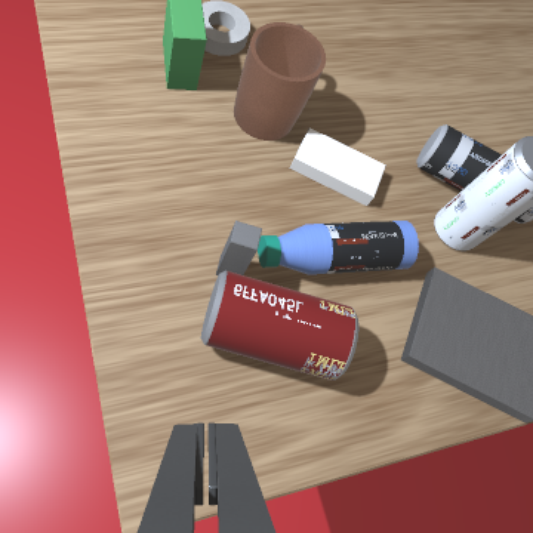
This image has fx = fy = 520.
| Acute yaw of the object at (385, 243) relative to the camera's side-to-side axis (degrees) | 10 |
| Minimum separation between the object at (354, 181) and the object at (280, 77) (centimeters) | 1.6 |
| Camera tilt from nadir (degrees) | 29 |
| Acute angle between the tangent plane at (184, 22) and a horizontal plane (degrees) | 0 |
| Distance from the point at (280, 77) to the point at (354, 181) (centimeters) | 13.5 |
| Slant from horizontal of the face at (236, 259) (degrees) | 90 |
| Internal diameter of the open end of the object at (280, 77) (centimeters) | 6.6 |
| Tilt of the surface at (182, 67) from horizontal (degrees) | 90 |
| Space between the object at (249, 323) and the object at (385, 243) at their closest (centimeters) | 2.4 |
